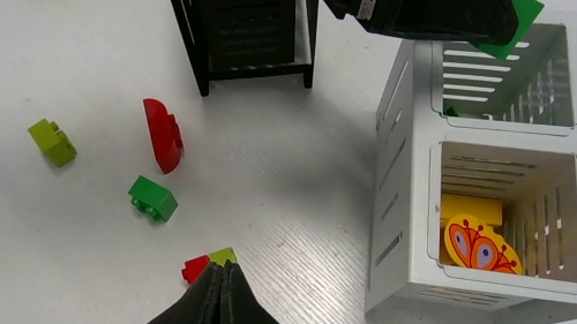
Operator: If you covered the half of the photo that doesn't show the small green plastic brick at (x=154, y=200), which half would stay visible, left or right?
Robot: Left.
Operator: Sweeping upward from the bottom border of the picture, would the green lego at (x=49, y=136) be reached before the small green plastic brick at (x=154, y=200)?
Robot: No.
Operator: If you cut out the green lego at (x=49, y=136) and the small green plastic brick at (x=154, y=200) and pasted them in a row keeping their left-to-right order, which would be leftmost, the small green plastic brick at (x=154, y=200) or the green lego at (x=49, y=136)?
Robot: The green lego.
